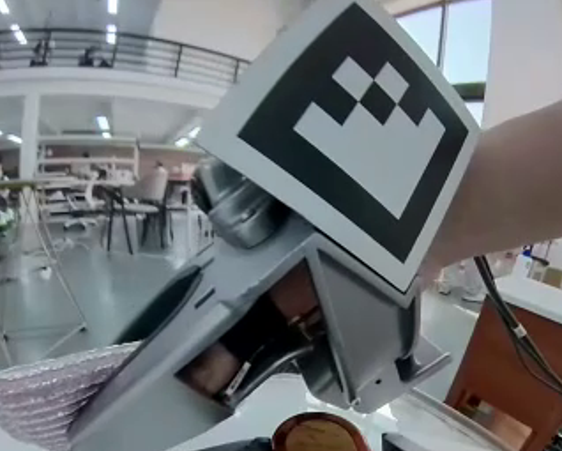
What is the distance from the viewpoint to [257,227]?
104mm

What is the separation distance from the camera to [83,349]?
0.924 metres

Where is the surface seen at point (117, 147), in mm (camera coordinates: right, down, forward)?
(-3368, -1730, 5395)

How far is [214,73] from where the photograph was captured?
567.4 cm

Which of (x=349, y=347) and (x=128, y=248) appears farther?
(x=128, y=248)

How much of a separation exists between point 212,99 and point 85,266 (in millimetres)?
4630

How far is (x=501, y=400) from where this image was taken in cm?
56.5

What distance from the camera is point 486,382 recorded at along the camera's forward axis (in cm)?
62.0

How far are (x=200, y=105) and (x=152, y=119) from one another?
44.92 inches

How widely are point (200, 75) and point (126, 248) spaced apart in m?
4.430

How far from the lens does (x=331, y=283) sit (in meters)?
0.086

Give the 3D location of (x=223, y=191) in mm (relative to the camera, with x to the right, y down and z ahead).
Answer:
(-26, -16, 127)

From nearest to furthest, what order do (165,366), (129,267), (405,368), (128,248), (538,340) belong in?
(165,366), (405,368), (538,340), (129,267), (128,248)

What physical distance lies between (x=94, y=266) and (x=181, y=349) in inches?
96.00

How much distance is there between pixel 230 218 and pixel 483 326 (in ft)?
3.035

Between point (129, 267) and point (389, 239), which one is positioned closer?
point (389, 239)

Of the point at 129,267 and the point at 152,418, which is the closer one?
the point at 152,418

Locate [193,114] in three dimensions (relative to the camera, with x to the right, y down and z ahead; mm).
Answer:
(-1915, -2474, 5942)

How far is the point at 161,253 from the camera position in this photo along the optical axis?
2.519 metres

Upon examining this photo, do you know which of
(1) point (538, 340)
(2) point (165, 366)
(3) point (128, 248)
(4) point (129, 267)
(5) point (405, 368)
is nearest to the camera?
(2) point (165, 366)

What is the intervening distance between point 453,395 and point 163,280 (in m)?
1.857

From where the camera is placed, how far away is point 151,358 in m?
0.094

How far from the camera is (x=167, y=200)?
287.0 cm
